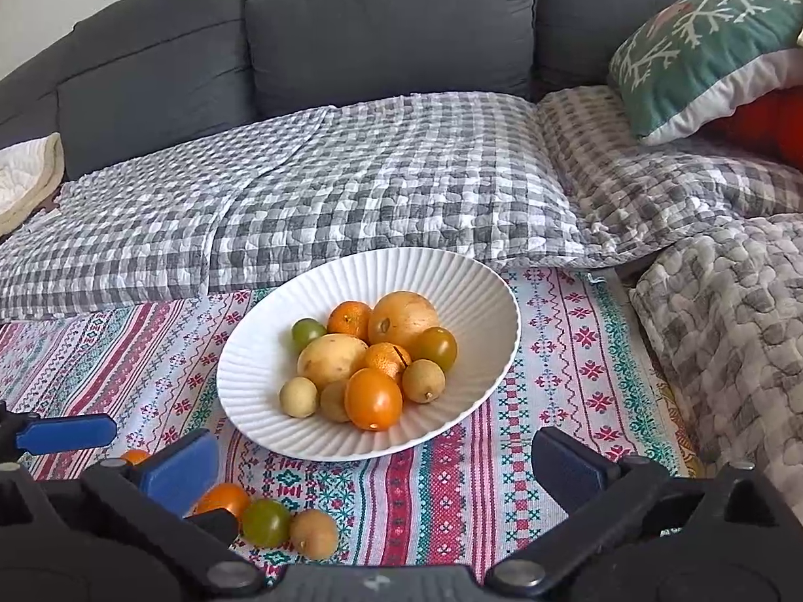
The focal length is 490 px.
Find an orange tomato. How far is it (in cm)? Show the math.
Pixel: (373, 401)
Edges: (373, 368), (373, 430)
Size in pixels = 430 − 368 = 62 px
Real size ≈ 3.5 cm
Distance = focal length × real size / size in pixels = 490 × 3.5 / 62 = 27.7 cm
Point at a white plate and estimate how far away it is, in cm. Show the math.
Pixel: (475, 303)
Edges: (221, 404), (516, 305)
Size in pixels = √((516 − 221)² + (404 − 305)²) = 311 px
Real size ≈ 20.6 cm
Distance = focal length × real size / size in pixels = 490 × 20.6 / 311 = 32.5 cm
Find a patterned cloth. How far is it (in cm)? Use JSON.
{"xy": [773, 324], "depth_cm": 21.5}
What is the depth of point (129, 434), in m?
0.349
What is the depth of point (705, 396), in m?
0.251
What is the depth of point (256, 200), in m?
0.522
